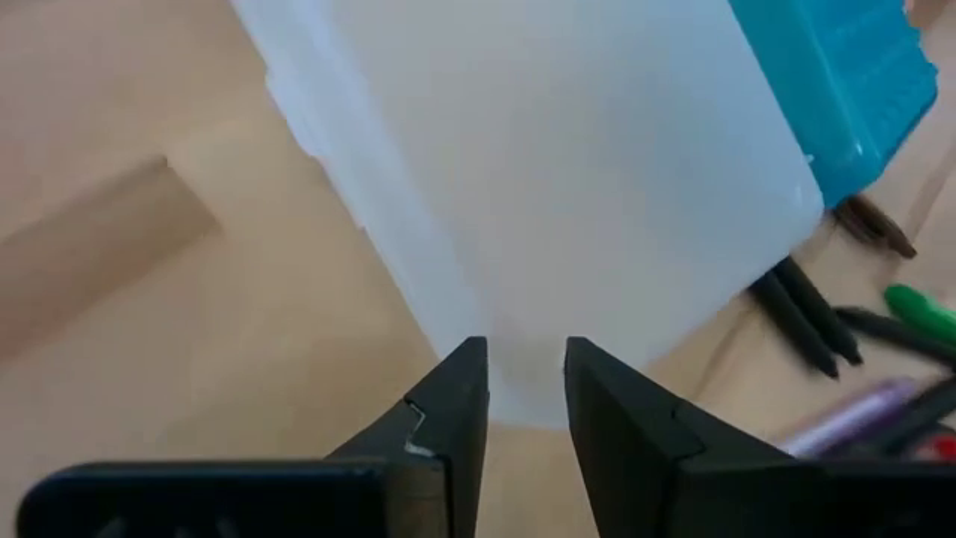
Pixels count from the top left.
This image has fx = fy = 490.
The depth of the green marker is 20.3 centimetres.
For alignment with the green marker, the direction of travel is right.
